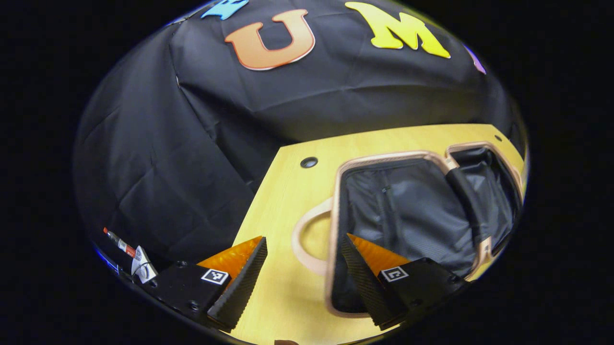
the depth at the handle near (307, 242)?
about 22.8 cm

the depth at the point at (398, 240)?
about 16.1 cm

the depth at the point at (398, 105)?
about 35.0 cm

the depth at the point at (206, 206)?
about 43.2 cm

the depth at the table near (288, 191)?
about 35.1 cm

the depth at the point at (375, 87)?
about 32.8 cm

